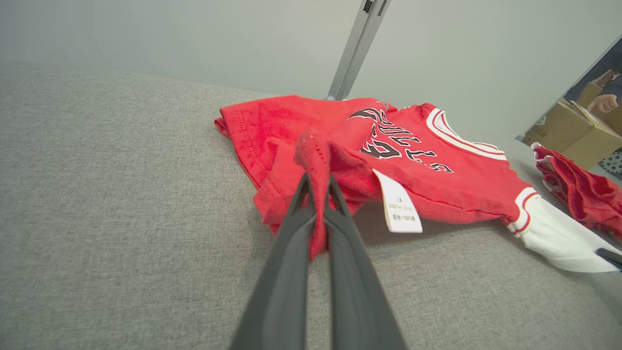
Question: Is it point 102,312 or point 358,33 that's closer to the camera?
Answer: point 102,312

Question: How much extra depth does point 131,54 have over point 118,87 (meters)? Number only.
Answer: 0.20

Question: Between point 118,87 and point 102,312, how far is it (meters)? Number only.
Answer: 0.21

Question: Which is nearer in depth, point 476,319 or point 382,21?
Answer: point 476,319

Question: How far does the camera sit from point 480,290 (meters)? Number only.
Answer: 0.18

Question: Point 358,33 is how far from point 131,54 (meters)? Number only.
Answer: 0.45

